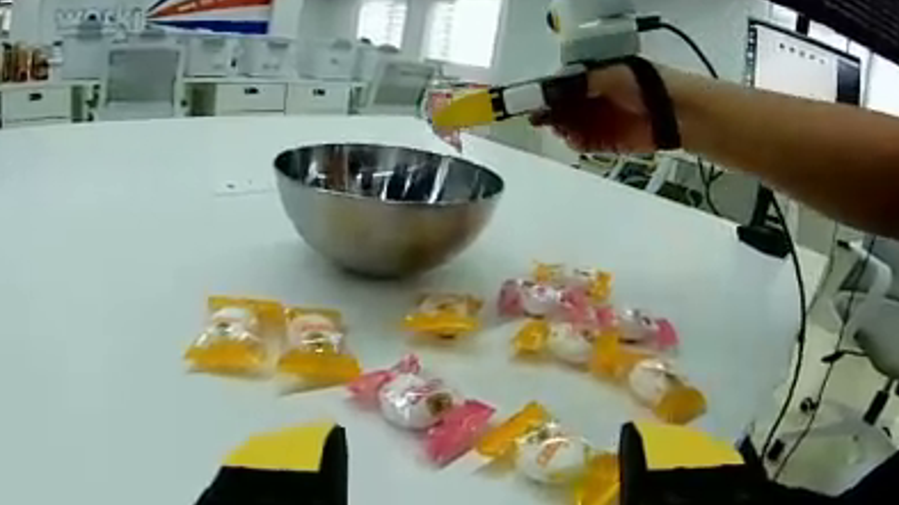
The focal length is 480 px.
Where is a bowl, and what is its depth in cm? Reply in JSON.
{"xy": [385, 211], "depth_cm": 32.1}
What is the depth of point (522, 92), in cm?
37.5
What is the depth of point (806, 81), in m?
0.88
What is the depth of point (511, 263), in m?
0.48
